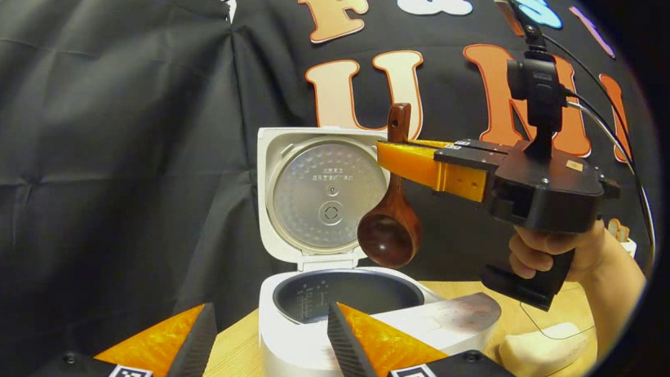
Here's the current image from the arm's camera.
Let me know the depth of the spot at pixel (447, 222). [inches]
25.5 inches

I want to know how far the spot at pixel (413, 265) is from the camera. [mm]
706 millimeters

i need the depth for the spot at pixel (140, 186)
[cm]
52.8 centimeters

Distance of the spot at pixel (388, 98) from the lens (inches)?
25.7 inches

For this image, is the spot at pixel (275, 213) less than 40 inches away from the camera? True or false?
True

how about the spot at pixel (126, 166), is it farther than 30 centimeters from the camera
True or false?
True

